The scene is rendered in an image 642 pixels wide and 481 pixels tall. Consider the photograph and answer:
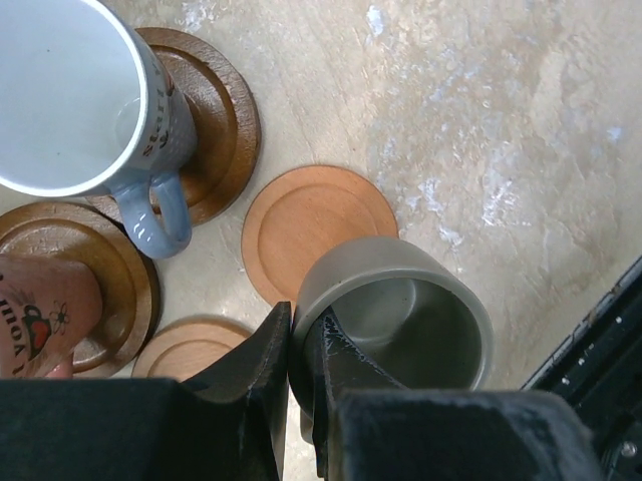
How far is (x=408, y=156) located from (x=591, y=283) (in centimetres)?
13.2

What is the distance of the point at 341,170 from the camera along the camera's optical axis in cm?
21.7

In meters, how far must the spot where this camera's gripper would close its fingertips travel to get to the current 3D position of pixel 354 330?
0.034

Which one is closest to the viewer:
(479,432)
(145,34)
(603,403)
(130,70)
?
(479,432)

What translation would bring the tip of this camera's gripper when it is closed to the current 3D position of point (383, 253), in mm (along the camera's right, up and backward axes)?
(27, 22, 17)

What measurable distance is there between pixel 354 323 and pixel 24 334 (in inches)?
5.15

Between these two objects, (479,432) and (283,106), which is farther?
(283,106)

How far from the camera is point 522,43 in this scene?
0.215 meters

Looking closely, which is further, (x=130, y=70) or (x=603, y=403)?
(x=603, y=403)

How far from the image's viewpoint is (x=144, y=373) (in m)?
0.230

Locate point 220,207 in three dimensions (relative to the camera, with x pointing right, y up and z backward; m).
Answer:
(-0.059, 0.020, -0.216)

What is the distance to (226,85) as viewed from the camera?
0.691 feet

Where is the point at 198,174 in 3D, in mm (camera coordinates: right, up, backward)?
(-71, 38, -216)

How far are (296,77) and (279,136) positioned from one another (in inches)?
1.34

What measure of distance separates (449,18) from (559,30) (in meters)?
0.061

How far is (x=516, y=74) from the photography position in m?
0.217

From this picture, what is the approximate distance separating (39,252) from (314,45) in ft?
0.642

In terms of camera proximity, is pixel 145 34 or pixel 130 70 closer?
pixel 130 70

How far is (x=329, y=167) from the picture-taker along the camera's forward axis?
0.217m

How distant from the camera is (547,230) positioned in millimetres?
226

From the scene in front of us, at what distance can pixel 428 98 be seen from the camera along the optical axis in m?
0.219

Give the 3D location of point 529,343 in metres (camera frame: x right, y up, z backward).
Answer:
(0.122, -0.060, -0.233)

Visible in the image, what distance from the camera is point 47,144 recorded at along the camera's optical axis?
156 mm

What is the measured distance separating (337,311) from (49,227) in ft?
0.569

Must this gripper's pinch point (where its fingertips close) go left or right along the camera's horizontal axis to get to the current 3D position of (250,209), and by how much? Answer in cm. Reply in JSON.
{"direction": "left", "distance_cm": 3.4}

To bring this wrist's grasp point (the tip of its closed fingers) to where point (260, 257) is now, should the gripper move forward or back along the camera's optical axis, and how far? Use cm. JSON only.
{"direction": "forward", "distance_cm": 7.4}

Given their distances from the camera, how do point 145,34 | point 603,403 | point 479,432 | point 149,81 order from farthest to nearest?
point 603,403 > point 145,34 > point 149,81 > point 479,432
